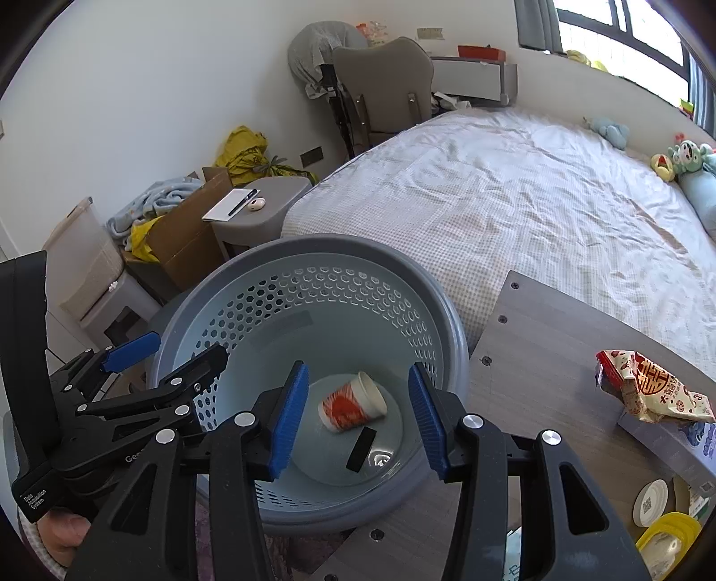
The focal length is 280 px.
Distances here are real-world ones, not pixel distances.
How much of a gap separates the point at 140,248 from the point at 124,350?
788 millimetres

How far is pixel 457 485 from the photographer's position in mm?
136

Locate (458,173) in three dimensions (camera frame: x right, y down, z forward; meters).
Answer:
(0.230, -0.290, 0.557)

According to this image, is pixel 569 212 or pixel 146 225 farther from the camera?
pixel 146 225

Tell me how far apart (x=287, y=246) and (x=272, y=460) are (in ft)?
0.771

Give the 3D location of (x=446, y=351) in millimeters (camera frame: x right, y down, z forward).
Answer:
(61, 36, 180)

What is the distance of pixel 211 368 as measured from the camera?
5.46 inches

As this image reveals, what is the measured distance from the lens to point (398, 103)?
3.213 ft

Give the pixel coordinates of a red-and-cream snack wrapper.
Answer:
(649, 389)

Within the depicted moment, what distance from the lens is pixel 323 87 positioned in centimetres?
108.1

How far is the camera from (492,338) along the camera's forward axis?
0.198 metres

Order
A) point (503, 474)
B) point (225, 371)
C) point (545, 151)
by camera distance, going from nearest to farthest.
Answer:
1. point (503, 474)
2. point (225, 371)
3. point (545, 151)

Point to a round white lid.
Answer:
(651,503)

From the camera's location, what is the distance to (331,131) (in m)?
1.468

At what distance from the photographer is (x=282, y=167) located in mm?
1150

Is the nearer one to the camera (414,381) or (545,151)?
(414,381)

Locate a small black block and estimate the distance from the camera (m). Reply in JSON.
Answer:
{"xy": [361, 448], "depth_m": 0.354}

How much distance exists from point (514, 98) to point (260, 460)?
175.8 cm

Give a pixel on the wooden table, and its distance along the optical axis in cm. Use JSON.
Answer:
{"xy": [537, 358], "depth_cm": 17.8}

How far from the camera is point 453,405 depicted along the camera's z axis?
90 mm

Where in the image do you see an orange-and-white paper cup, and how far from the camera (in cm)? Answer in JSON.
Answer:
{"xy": [351, 405], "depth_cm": 36.6}

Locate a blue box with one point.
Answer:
(671, 440)

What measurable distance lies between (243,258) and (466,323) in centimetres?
28.5
